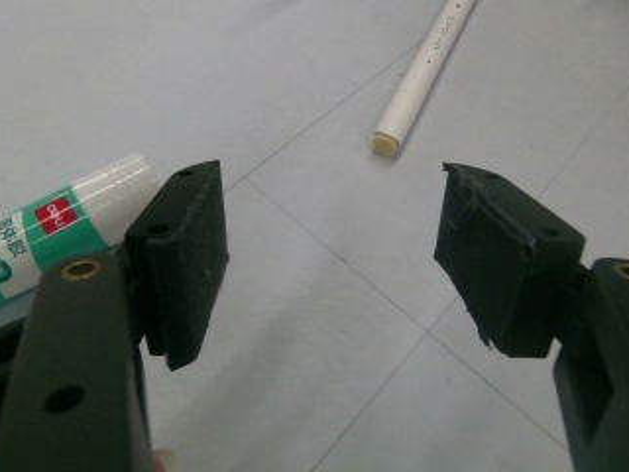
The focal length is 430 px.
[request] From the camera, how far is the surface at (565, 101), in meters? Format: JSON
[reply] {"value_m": 0.201}
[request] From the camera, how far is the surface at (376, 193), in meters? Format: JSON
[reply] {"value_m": 0.171}
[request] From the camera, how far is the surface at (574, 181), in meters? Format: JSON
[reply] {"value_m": 0.178}
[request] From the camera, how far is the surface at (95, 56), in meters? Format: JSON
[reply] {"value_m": 0.207}
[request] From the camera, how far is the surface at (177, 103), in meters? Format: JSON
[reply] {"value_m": 0.193}
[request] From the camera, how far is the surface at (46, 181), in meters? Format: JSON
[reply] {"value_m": 0.168}
